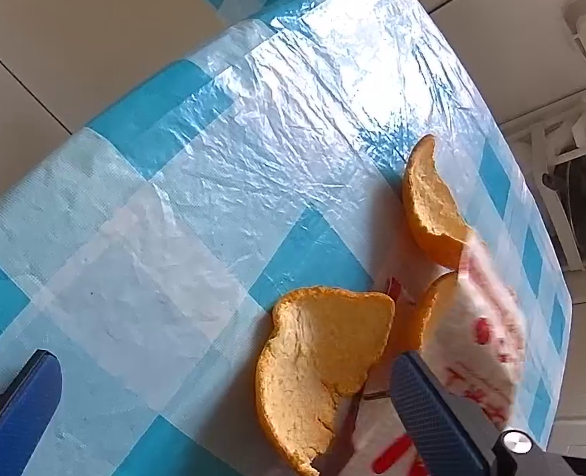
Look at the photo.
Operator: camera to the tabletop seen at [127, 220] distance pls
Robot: 12.8 cm
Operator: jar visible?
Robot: no
